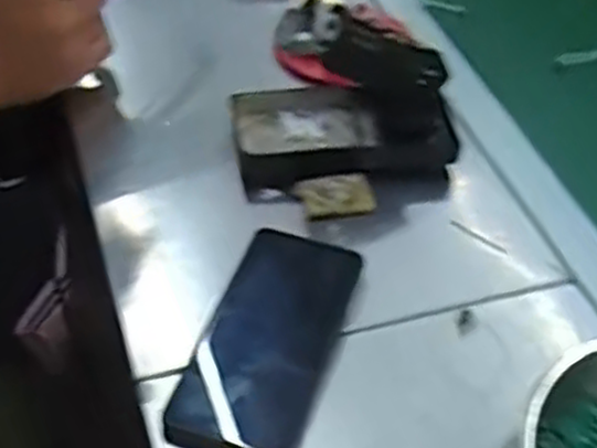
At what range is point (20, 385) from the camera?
79.3 centimetres

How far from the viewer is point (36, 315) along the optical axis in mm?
781

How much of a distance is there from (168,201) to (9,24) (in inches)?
12.40

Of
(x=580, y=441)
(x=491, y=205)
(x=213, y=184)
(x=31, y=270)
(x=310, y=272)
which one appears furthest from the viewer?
(x=213, y=184)

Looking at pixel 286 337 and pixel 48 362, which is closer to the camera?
pixel 286 337

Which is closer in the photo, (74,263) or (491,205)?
(491,205)

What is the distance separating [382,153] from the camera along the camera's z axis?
2.093ft

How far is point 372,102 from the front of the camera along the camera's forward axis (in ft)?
2.230

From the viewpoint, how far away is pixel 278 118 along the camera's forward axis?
674 mm

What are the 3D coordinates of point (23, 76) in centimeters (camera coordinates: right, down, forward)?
(-20.8, -11.1, 65.6)

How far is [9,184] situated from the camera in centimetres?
83.8

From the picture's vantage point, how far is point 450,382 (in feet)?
1.702

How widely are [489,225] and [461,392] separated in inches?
6.63

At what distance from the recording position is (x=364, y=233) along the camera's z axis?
0.716m

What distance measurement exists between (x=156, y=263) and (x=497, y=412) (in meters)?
0.538

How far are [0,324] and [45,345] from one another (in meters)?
0.046

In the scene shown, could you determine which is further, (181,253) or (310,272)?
(181,253)

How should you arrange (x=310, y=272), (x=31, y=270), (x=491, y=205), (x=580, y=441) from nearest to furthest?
(x=580, y=441)
(x=310, y=272)
(x=491, y=205)
(x=31, y=270)

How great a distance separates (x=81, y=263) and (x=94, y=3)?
0.274m

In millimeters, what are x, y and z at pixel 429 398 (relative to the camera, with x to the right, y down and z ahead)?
(78, 104, 508)

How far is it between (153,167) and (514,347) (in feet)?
1.530

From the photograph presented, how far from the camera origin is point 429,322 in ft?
1.801

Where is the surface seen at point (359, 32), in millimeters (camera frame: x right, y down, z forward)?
(42, -132, 605)
